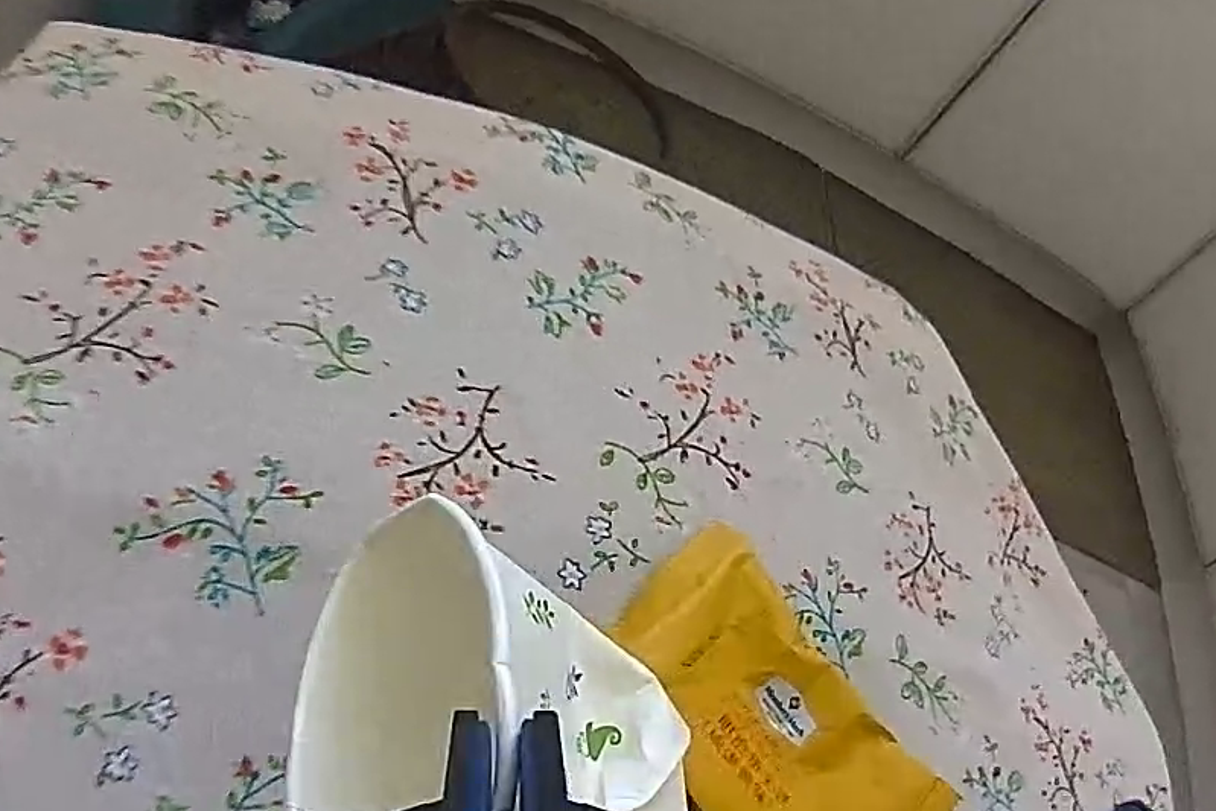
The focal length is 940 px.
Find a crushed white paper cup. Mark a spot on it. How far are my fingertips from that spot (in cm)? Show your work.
Where the fingertips would meet: pixel (508, 757), depth ≈ 13.1 cm
Crushed white paper cup: pixel (507, 647), depth ≈ 12.8 cm
Forward = object depth − fingertip depth = 12.8 − 13.1 = -0.3 cm
Right of the fingertips ≈ 0.0 cm
Down from the fingertips ≈ -1.6 cm
Total distance = √(forward² + right² + down²) = √((-0.3)² + 0.0² + (-1.6)²) = 1.6 cm
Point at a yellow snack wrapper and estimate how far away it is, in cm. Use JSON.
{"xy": [802, 784], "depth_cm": 28.2}
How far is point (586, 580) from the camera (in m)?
0.294
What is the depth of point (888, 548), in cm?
35.5
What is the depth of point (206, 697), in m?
0.238
